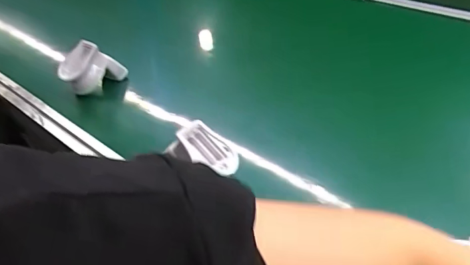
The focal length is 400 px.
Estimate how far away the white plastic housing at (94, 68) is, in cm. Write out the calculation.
Edge pixels: (79, 41), (122, 81)
True size ≈ 11.5 cm
Size in pixels = √((122 − 79)² + (81 − 41)²) = 59 px
Depth = focal length × true size / size in pixels = 400 × 11.5 / 59 = 78.0 cm
